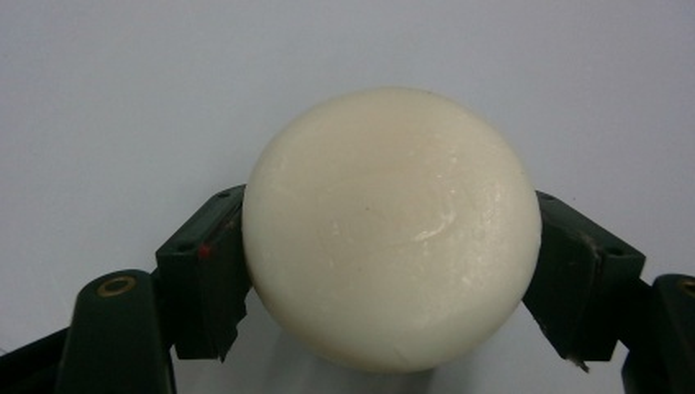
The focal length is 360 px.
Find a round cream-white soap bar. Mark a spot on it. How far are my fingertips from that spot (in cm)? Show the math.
Where the fingertips would meet: at (378, 220), depth: about 11.4 cm
Round cream-white soap bar: at (392, 217), depth: about 6.8 cm
Ahead = object depth - fingertip depth = 6.8 - 11.4 = -4.6 cm
Right of the fingertips: about -0.1 cm
Down from the fingertips: about -0.4 cm
Distance = sqrt(ahead^2 + right^2 + down^2) = sqrt((-4.6)^2 + (-0.1)^2 + (-0.4)^2) = 4.6 cm
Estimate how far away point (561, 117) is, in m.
0.156
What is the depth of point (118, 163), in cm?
15.0
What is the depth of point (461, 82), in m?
0.164
